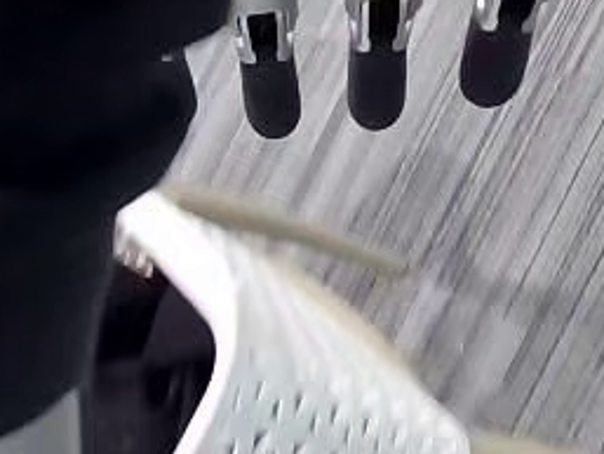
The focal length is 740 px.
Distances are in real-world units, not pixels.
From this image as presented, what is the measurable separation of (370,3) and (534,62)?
0.506 meters

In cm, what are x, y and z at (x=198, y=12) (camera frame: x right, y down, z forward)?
(-0.9, -1.8, 6.1)

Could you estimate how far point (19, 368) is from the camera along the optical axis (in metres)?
0.061

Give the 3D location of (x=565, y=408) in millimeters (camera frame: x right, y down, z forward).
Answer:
(177, 123, 517)

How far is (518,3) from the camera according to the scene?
15.4cm

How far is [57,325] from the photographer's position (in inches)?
2.42

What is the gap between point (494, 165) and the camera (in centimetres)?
61.7

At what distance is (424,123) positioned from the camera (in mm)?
684

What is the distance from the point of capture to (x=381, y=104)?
7.51 inches

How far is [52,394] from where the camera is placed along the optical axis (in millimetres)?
65

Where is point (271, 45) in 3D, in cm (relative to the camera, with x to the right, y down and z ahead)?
(-0.7, -3.8, 15.5)

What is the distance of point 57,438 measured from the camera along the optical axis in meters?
0.068

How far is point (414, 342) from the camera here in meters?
0.613

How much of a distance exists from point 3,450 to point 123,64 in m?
0.036
